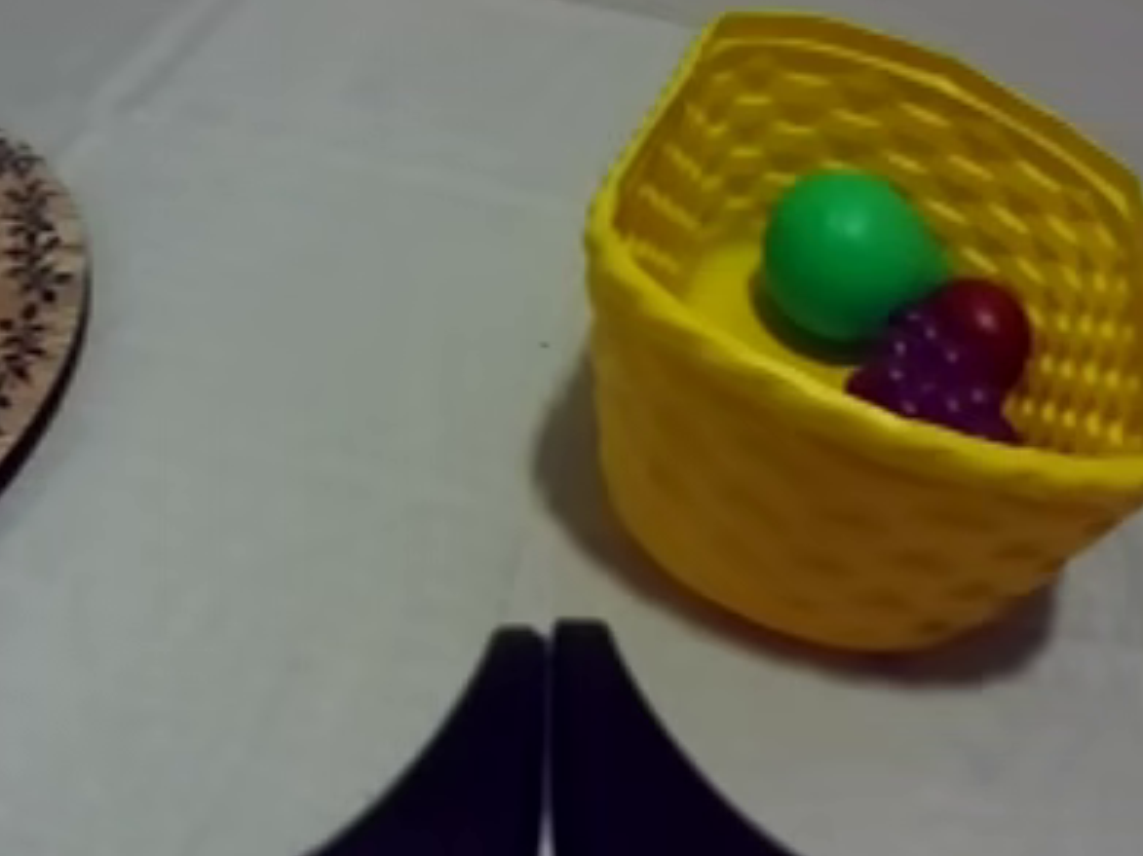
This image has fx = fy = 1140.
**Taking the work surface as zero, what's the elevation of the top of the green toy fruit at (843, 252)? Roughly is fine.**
6 cm

